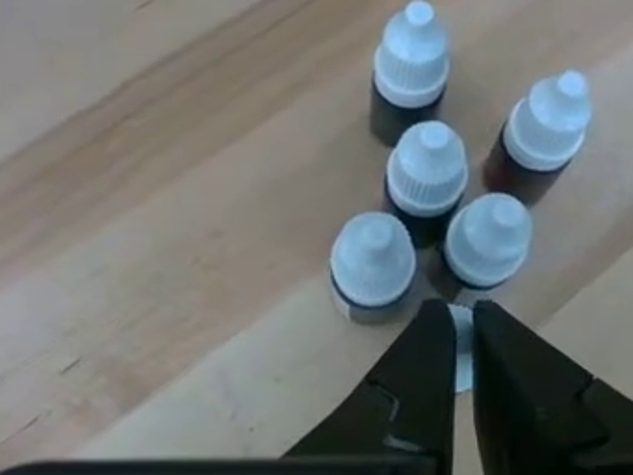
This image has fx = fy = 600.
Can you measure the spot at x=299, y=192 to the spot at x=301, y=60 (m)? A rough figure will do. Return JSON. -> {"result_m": 0.04}
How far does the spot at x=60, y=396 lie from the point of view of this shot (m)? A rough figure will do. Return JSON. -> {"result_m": 0.15}
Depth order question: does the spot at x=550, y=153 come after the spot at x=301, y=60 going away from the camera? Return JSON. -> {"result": false}
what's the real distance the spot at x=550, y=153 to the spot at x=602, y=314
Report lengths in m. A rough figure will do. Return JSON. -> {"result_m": 0.05}
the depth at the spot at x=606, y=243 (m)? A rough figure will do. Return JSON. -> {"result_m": 0.15}
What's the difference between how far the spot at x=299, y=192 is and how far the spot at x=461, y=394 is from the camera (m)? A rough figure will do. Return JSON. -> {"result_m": 0.02}
